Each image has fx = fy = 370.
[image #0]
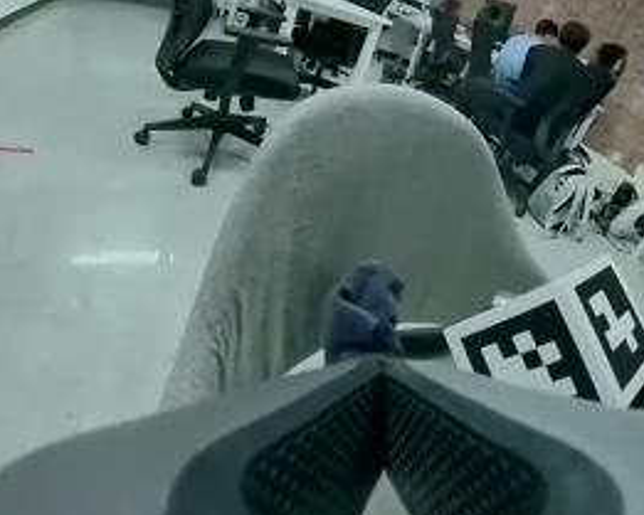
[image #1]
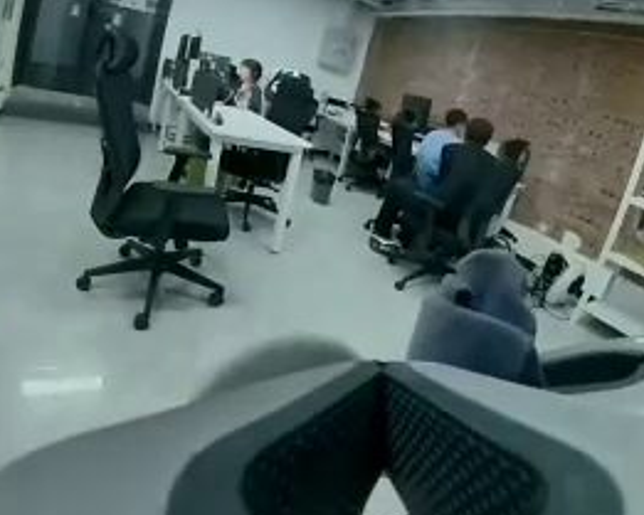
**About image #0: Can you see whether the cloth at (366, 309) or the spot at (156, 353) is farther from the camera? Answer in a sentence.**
The spot at (156, 353) sits farther back.

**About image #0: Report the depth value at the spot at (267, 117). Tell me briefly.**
Somewhere near 2.06 m.

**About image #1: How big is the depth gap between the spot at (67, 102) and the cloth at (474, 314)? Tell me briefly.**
About 3.92 m further away.

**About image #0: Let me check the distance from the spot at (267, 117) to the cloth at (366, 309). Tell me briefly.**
About 2.00 m, straight-line.

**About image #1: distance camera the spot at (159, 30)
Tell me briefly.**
Depth: 4.13 m.

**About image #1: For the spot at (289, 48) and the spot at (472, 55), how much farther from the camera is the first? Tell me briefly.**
Roughly 1.12 m.

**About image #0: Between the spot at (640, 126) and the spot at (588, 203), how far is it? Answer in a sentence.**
It's about 1.34 m.

